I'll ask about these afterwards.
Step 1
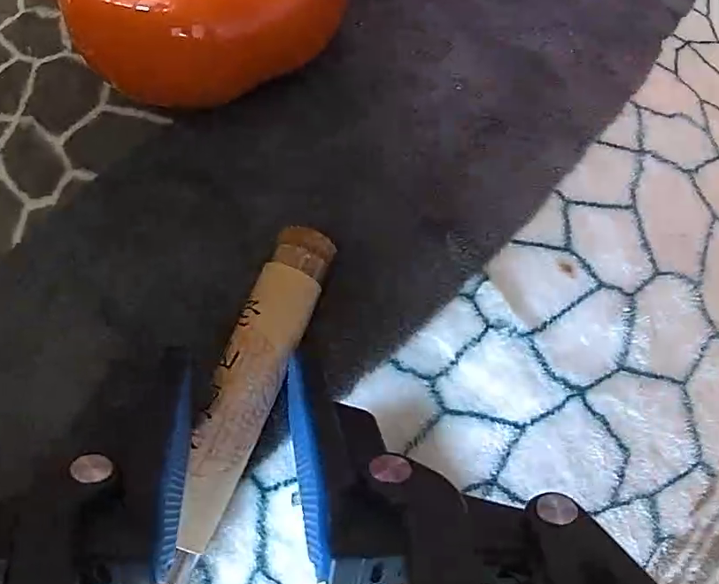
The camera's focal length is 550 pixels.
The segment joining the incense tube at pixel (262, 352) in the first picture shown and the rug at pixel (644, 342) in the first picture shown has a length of 10.3 centimeters.
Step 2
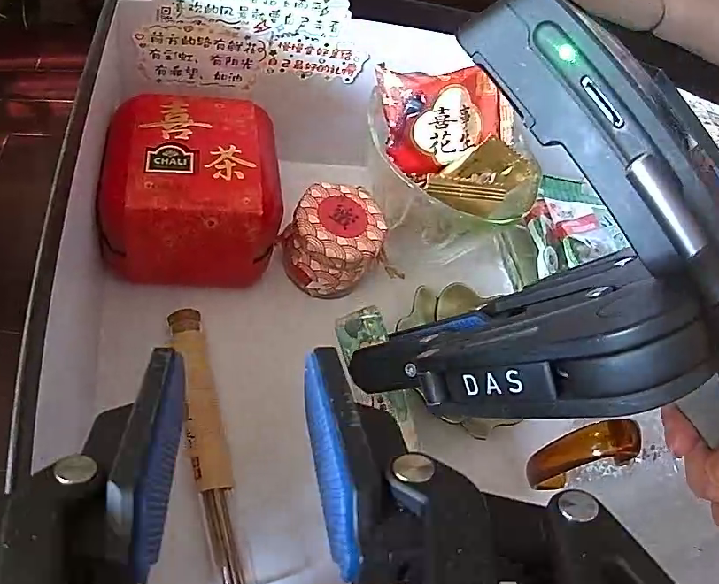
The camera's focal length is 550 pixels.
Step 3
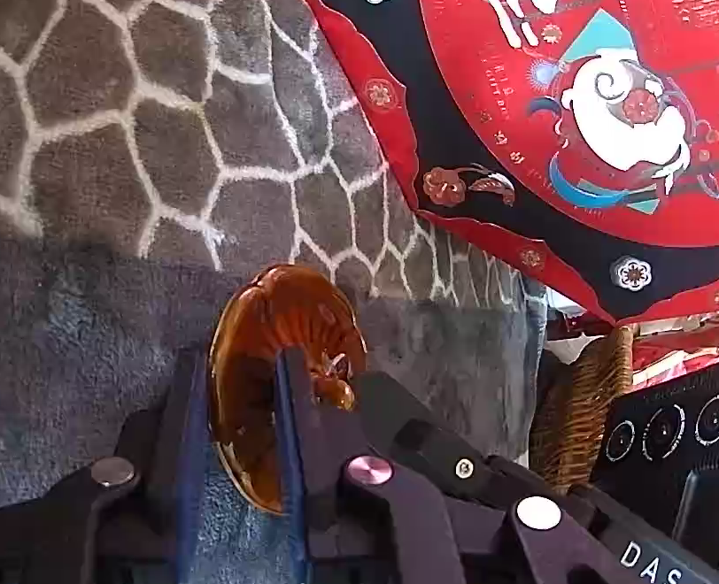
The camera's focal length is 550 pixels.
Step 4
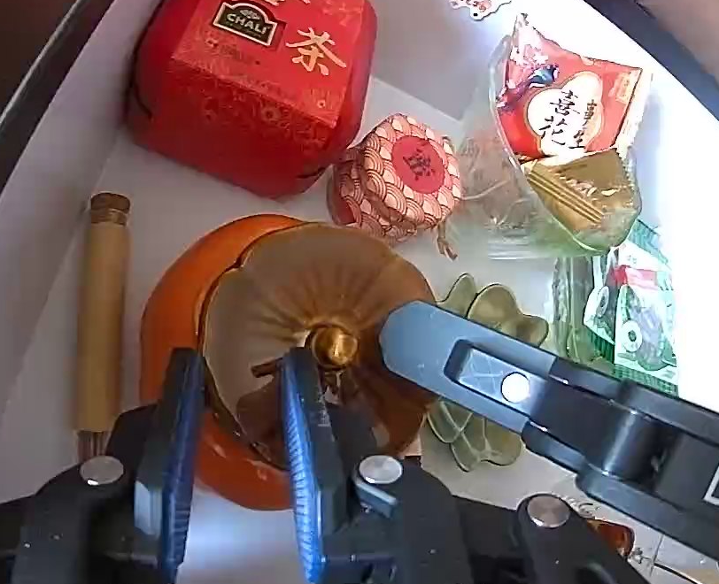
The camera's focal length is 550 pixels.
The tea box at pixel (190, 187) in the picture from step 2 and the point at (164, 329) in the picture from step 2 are 6.9 centimeters apart.
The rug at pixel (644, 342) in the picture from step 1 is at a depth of 13.7 centimeters.
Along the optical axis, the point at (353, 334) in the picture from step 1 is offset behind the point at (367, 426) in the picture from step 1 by 3.5 centimeters.
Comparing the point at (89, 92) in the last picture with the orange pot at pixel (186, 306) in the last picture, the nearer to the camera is the point at (89, 92) in the last picture.
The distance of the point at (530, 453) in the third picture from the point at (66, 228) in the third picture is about 35.0 centimeters.
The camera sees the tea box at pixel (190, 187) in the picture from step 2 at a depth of 20.2 centimeters.
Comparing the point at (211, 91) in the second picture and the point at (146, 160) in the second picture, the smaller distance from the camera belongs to the point at (146, 160) in the second picture.
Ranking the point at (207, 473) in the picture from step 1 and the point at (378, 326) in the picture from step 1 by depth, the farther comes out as the point at (378, 326) in the picture from step 1.
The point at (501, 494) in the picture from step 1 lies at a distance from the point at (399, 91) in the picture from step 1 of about 11.7 centimeters.
